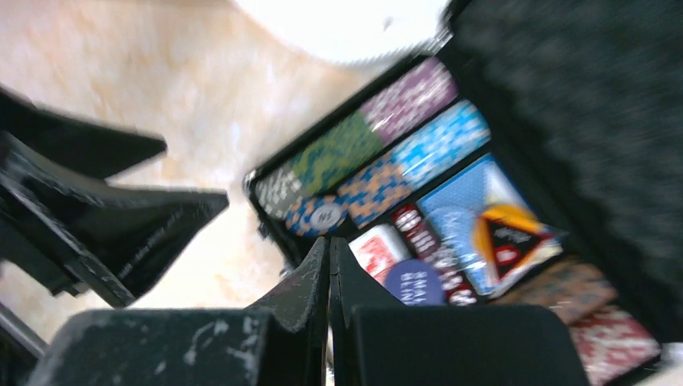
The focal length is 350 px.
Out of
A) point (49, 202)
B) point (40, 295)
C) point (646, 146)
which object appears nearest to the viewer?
point (49, 202)

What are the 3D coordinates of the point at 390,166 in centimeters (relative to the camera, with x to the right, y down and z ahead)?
(3.8, -2.3, 27.2)

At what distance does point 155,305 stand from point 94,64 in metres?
0.28

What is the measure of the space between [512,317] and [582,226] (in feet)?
0.86

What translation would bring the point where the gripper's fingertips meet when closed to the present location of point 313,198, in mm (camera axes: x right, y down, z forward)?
(-20, -18, 144)

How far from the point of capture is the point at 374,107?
10.88 inches

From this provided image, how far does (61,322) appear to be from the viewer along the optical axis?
37.7 centimetres

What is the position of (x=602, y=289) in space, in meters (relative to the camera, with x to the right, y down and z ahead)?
(0.182, 0.066, 0.241)

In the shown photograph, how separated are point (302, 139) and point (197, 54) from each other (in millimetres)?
165

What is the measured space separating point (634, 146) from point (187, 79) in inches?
14.90

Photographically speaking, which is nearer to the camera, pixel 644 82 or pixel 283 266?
pixel 644 82

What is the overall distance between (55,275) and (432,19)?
0.30m

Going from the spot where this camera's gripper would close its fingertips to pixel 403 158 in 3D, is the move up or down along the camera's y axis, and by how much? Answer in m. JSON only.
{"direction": "up", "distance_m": 0.049}

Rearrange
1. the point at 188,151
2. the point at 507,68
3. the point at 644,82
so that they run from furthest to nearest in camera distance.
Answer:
the point at 188,151 → the point at 507,68 → the point at 644,82

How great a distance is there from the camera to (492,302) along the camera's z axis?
10.60 inches

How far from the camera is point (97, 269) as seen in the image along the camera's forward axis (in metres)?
0.16

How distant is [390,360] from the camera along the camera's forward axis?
31mm

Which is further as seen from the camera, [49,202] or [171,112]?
[171,112]

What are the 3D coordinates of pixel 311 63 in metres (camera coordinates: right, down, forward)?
(-0.030, -0.128, 0.337)

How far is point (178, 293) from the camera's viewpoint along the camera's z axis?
353mm

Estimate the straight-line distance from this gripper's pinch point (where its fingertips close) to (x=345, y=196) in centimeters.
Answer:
13.1

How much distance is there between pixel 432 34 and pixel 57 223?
27.5 centimetres

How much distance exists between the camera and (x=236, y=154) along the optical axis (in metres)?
0.35

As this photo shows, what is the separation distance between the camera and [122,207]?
15.9 cm

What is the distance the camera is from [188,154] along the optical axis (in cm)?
35.8

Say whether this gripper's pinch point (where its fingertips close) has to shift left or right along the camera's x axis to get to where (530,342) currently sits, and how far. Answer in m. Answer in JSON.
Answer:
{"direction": "right", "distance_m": 0.021}

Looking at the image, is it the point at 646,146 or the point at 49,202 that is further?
the point at 646,146
